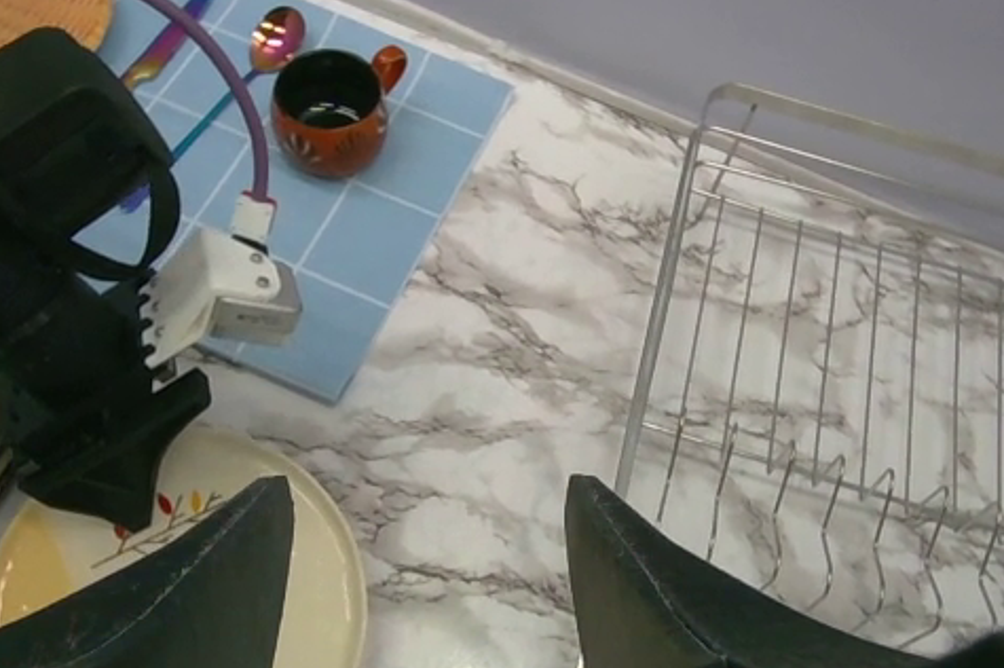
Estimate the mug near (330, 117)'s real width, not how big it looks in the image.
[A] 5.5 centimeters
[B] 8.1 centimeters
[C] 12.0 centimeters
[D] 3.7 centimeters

[B]

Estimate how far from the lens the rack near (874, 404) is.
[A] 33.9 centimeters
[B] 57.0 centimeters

[B]

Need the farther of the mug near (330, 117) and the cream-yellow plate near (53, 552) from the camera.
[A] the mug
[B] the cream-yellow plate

[A]

